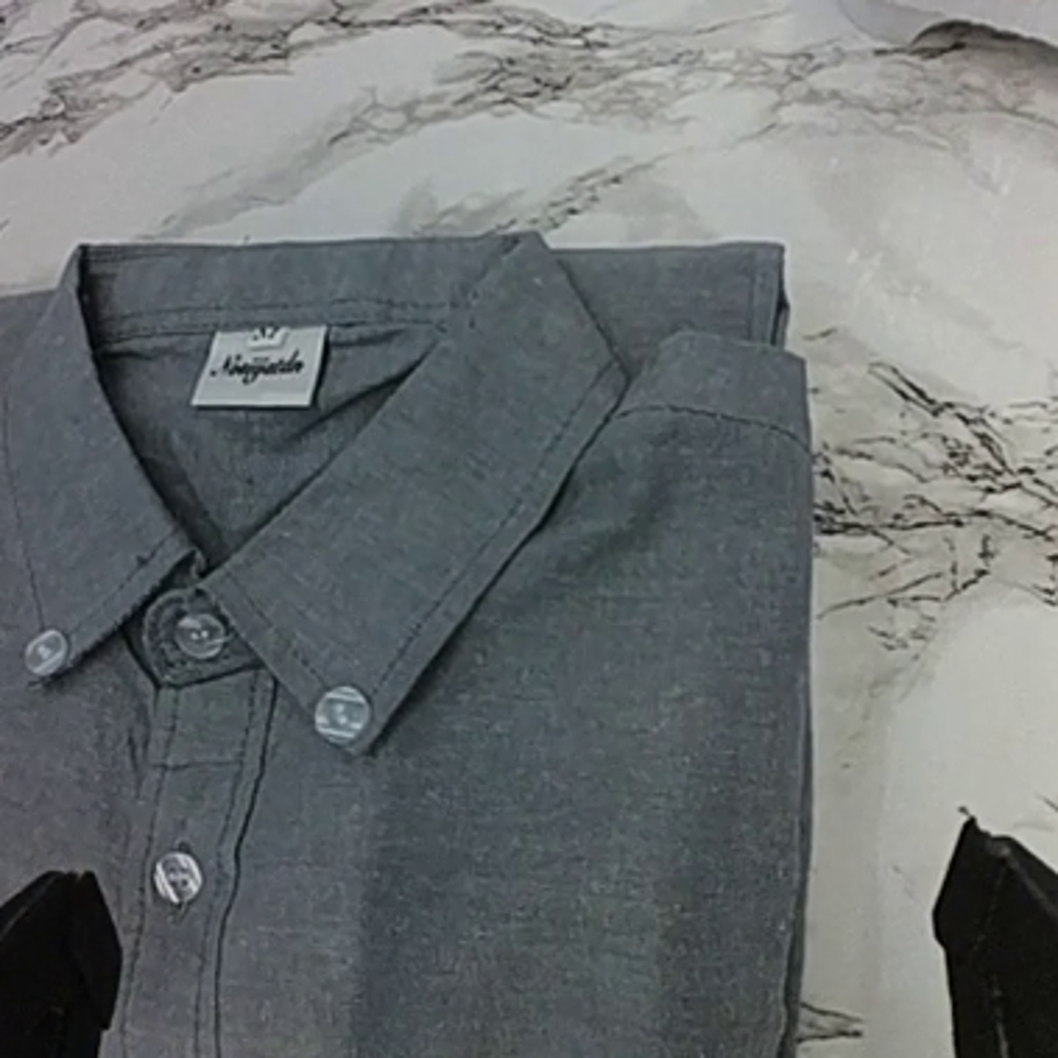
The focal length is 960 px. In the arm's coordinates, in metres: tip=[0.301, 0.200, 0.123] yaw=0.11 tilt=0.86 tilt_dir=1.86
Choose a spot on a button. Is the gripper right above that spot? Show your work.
Button: pixel (344, 710)
Spot straight below the gripper: (594, 888)
Error right in the image ≈ -0.049 m
Error up in the image ≈ 0.036 m
Image right, in the arm's axes = (cos(yaw), sin(yaw)) = (cos(0.11), sin(0.11)) = (0.994, 0.110)
Image up, in the arm's axes = (-sin(yaw), cos(yaw)) = (-0.110, 0.994)
Move = error right * image right + error up * image up = -0.049 * (0.994, 0.110) + 0.036 * (-0.110, 0.994) = (-0.053, 0.030) m
Goal = tip + move = (0.301, 0.200) + (-0.053, 0.030) = (0.248, 0.230) m
Distance to move = sqrt((-0.053)^2 + 0.030^2) = 0.061 m
Lined up (within 0.02 m)? 0.061 >= 0.02, so no
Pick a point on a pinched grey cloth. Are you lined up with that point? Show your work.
Pinched grey cloth: pixel (400, 682)
Spot straight below the gripper: (594, 888)
Error right in the image ≈ -0.039 m
Error up in the image ≈ 0.041 m
Image right, in the arm's axes = (cos(yaw), sin(yaw)) = (cos(0.11), sin(0.11)) = (0.994, 0.110)
Image up, in the arm's axes = (-sin(yaw), cos(yaw)) = (-0.110, 0.994)
Move = error right * image right + error up * image up = -0.039 * (0.994, 0.110) + 0.041 * (-0.110, 0.994) = (-0.043, 0.036) m
Goal = tip + move = (0.301, 0.200) + (-0.043, 0.036) = (0.258, 0.236) m
Distance to move = sqrt((-0.043)^2 + 0.036^2) = 0.056 m
Lined up (within 0.02 m)? 0.056 >= 0.02, so no
